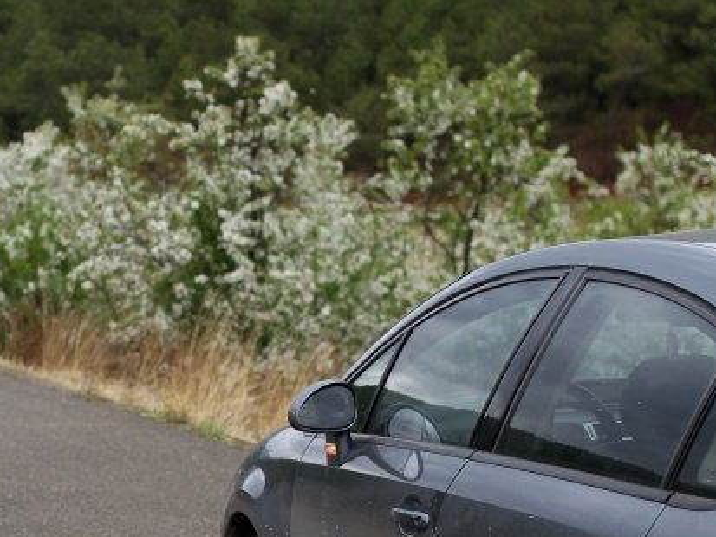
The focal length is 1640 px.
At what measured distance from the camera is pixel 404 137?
22.3m

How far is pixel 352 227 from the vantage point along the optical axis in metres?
17.3

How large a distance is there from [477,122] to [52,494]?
11.9m

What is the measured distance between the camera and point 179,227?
16.8 meters

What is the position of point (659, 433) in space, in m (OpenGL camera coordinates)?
(0.59, -0.33, -3.29)

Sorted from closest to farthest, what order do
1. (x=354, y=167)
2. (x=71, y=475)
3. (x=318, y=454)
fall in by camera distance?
(x=318, y=454) → (x=71, y=475) → (x=354, y=167)

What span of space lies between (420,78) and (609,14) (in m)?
48.0

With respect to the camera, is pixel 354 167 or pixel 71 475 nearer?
pixel 71 475

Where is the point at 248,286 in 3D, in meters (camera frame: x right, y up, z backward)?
(-1.10, -0.18, -16.48)

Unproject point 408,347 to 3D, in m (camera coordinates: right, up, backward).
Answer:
(0.14, -0.22, -4.50)

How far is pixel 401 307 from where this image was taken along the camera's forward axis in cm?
1816

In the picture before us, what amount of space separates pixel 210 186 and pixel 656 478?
13.5 meters

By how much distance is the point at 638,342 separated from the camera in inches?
139

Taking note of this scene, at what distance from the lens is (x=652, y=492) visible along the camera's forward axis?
3198mm

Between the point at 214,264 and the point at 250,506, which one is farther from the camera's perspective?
the point at 214,264

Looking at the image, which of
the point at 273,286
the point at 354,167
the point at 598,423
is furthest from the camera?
the point at 354,167

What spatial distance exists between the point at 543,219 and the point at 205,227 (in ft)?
20.5

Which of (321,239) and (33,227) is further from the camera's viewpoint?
(33,227)

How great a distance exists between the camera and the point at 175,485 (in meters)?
9.73

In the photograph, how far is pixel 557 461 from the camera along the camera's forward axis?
11.6 feet

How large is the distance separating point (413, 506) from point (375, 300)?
45.0ft

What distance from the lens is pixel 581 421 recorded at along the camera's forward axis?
11.7ft

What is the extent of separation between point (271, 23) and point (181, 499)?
2669 inches
